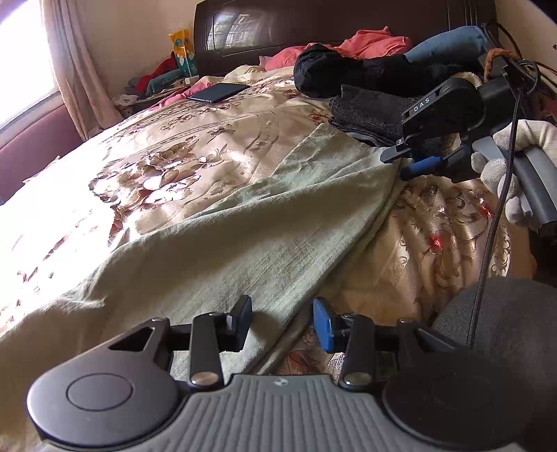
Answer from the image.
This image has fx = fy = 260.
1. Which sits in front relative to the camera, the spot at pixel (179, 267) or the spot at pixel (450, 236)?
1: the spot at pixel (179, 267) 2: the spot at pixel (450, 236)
1
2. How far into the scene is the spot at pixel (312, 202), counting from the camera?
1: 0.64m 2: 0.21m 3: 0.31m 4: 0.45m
2
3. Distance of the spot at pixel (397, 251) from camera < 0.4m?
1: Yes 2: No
1
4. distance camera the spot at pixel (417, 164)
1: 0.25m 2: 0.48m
1
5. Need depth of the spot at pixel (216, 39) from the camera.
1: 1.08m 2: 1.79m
1
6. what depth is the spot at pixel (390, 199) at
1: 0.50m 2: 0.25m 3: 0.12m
2
